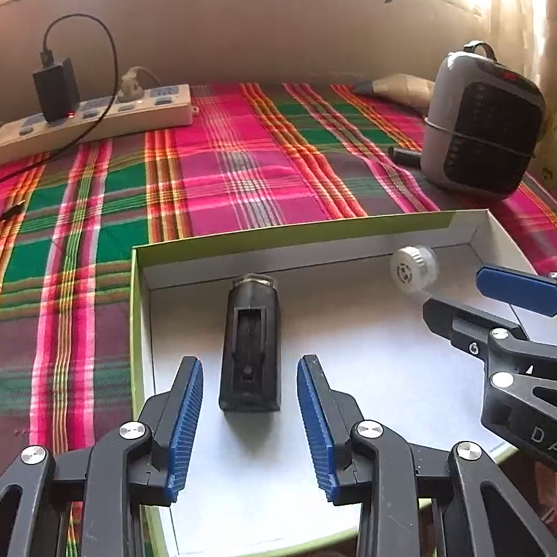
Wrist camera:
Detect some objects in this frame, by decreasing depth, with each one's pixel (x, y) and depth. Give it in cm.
- white plug: [131, 89], 32.2 cm
- black power adapter: [58, 96], 28.9 cm
- gray portable heater: [483, 120], 20.8 cm
- white plastic cap: [413, 269], 17.8 cm
- black plastic device: [250, 379], 13.8 cm

